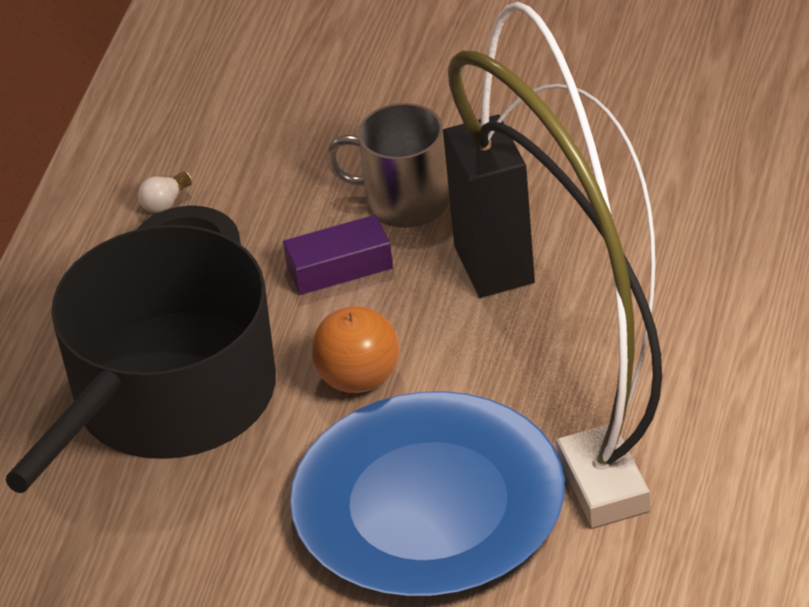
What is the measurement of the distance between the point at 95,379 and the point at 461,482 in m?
0.34

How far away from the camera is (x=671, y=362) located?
2.83m

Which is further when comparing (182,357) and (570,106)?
(570,106)

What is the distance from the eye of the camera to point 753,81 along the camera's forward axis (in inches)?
122.54

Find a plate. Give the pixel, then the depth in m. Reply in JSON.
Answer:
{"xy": [427, 493], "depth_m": 2.730}

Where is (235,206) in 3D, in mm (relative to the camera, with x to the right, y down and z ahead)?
(-171, -98, 3040)

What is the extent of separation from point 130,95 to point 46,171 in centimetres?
14.0

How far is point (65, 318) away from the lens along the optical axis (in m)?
2.83

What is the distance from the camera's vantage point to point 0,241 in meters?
4.18

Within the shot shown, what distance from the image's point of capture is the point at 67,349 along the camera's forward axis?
2748mm

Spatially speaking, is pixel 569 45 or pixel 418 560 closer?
pixel 418 560

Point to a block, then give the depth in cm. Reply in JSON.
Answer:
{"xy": [338, 254], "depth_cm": 292.2}

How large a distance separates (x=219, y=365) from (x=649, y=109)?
612 millimetres

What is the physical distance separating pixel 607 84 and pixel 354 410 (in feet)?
1.71

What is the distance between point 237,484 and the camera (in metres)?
2.76

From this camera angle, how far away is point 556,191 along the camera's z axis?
3.02 m

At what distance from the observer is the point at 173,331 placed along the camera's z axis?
2.91m

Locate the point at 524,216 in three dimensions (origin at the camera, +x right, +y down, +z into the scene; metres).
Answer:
(0.114, -0.082, 2.857)

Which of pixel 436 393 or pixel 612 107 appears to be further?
pixel 612 107
